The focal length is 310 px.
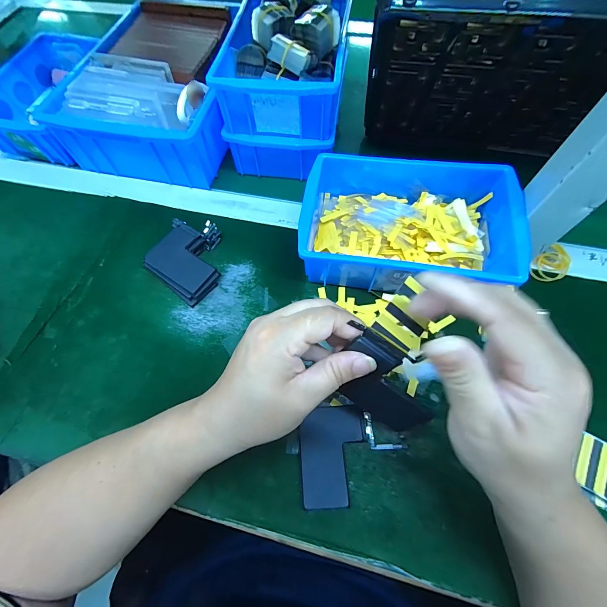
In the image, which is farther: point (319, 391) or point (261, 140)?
point (261, 140)

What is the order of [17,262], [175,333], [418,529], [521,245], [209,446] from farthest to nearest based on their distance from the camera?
[17,262], [175,333], [521,245], [418,529], [209,446]

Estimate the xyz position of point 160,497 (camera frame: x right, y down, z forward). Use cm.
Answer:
(-9.4, 12.6, 19.7)

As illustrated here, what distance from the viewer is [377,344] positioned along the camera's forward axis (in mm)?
188

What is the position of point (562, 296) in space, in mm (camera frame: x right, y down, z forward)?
(278, -8, 344)

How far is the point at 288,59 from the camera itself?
0.311 meters

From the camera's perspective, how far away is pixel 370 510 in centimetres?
24.6

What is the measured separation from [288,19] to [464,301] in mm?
365

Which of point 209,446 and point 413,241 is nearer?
point 209,446

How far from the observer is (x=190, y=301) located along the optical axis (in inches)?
12.69

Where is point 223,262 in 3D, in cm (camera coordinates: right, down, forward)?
(-9.3, -4.7, 34.9)

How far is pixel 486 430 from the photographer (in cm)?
14.6

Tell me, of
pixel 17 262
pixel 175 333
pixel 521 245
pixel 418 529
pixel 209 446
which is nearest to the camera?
pixel 209 446

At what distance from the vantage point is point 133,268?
1.128 feet

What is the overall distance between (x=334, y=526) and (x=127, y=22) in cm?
67.7

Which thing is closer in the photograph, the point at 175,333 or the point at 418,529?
the point at 418,529

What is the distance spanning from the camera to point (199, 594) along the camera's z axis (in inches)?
9.96

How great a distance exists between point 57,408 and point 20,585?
137 mm

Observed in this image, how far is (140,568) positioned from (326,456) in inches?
13.01

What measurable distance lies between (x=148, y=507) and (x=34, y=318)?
0.818ft

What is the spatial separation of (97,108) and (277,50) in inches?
9.15

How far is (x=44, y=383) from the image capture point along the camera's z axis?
0.288 meters

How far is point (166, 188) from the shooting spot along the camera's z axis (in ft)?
1.301
